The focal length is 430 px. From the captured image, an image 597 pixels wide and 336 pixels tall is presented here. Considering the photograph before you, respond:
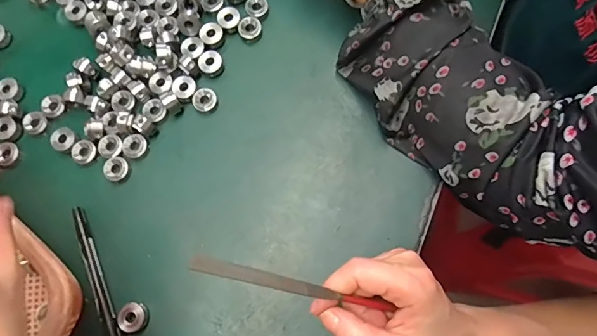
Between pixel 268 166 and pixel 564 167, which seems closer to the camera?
pixel 564 167

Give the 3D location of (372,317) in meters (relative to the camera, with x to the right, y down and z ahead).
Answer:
(0.047, 0.094, 0.272)

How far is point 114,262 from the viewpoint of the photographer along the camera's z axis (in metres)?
0.330

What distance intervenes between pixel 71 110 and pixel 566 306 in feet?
1.379

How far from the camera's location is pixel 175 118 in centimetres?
36.0

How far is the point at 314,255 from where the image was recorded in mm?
325

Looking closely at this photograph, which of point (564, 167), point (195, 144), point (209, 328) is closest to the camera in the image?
point (564, 167)

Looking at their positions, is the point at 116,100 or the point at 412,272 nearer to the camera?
the point at 412,272

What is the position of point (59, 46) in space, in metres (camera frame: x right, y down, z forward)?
(-0.214, -0.109, 0.387)

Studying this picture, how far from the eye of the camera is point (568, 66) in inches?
12.81

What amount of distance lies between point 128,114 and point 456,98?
9.75 inches

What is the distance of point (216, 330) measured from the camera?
1.034ft

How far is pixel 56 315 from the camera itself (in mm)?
253

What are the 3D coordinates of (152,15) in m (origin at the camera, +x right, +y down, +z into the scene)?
(-0.126, -0.132, 0.374)

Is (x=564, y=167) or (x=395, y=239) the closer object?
(x=564, y=167)

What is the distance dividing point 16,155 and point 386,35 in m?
0.309

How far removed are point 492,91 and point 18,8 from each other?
0.416m

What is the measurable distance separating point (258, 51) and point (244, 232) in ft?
0.505

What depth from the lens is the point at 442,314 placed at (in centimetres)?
25.1

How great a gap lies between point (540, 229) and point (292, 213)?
6.62 inches

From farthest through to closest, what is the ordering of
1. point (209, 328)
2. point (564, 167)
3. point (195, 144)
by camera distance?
point (195, 144) → point (209, 328) → point (564, 167)

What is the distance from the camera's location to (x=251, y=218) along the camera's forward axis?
1.094 feet

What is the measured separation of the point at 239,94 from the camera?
361 millimetres
